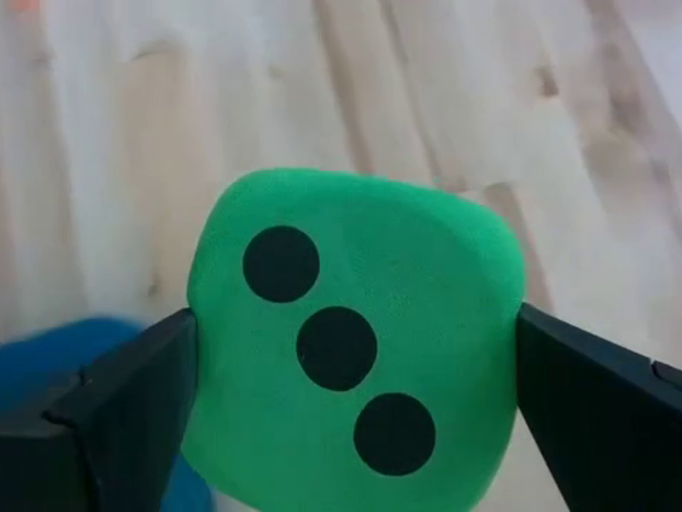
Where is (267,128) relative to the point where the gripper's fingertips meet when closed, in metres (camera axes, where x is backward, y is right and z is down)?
(-0.178, -0.051, -0.097)

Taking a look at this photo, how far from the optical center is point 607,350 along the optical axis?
8.2cm

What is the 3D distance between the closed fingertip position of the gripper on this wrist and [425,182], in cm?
18.7

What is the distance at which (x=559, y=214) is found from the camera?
27.6 cm

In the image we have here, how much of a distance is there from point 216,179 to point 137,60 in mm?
101

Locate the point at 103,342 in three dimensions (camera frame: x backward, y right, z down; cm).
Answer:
(-25.0, -13.2, 4.8)

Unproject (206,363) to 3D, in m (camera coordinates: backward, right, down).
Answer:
(-0.099, -0.029, 0.023)

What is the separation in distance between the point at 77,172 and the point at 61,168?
0.44 inches

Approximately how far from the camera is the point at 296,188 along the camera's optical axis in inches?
4.01

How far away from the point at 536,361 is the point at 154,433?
0.239ft

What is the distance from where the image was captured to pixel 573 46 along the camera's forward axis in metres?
0.29

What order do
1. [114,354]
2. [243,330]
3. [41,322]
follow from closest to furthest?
[114,354] → [243,330] → [41,322]

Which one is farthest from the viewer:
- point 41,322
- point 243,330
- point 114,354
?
point 41,322

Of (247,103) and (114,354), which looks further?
(247,103)

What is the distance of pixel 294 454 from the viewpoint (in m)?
0.10

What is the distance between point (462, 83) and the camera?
11.36 inches

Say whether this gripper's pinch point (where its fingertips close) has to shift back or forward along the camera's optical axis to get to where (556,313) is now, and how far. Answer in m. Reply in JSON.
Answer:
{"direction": "forward", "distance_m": 0.158}

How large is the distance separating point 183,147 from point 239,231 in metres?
0.21

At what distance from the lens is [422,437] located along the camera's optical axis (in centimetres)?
9.8

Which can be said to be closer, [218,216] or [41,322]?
[218,216]

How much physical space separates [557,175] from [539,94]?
5.2 centimetres

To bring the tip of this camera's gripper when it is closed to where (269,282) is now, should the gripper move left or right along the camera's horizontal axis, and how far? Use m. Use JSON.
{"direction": "left", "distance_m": 0.020}

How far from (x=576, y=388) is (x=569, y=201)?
22.3 cm

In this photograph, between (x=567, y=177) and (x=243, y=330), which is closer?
(x=243, y=330)

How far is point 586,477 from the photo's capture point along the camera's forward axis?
0.264 feet

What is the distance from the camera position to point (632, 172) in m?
0.28

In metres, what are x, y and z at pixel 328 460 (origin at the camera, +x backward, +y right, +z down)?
(-0.098, -0.003, 0.043)
